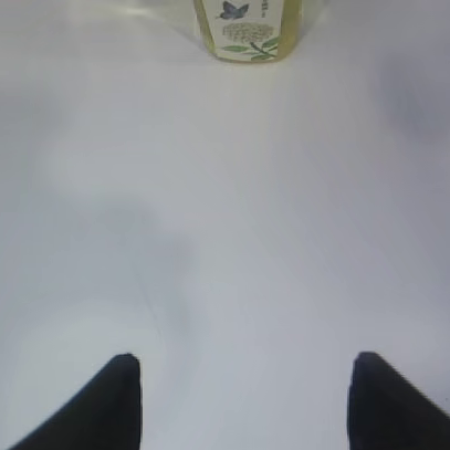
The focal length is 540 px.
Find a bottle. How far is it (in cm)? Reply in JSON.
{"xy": [241, 30], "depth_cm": 30.2}
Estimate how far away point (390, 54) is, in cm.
34.8
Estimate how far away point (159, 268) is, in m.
0.35
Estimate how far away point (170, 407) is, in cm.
34.5
